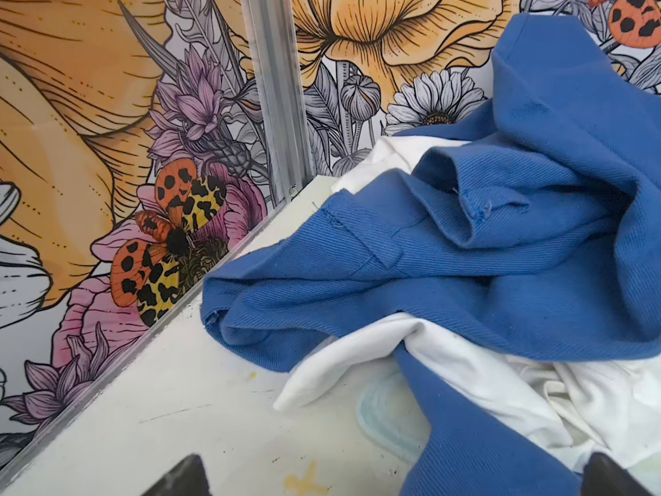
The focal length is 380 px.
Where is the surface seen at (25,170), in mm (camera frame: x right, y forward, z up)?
(-186, 279, 45)

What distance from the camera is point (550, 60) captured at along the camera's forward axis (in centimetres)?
27.0

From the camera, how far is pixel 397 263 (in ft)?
0.661

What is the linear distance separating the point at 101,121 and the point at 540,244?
0.315 metres

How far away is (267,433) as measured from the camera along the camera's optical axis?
0.228m

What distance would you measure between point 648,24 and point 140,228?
1.578 feet

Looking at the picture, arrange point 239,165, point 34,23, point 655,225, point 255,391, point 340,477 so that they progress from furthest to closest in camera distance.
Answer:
point 239,165
point 34,23
point 255,391
point 340,477
point 655,225

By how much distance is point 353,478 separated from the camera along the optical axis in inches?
7.84

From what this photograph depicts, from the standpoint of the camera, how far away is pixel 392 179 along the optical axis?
23.4cm

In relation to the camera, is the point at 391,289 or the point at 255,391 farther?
the point at 255,391

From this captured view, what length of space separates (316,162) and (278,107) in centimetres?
8.1

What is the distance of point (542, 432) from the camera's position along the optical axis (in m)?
0.172

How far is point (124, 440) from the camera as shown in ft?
0.784

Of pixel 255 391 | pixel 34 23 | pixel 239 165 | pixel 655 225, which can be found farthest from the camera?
pixel 239 165

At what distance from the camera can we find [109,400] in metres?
0.263

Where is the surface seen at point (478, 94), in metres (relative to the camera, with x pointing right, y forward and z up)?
(0.164, 0.403, 0.158)

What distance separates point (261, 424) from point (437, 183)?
16.8 centimetres

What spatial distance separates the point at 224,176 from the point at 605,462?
41.8 centimetres

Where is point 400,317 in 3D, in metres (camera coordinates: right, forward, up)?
(0.036, 0.191, -0.033)

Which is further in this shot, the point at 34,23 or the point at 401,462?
the point at 34,23

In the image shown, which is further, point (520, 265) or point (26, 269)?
point (26, 269)

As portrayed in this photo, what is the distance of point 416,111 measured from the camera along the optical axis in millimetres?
443

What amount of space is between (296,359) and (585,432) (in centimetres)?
16.9
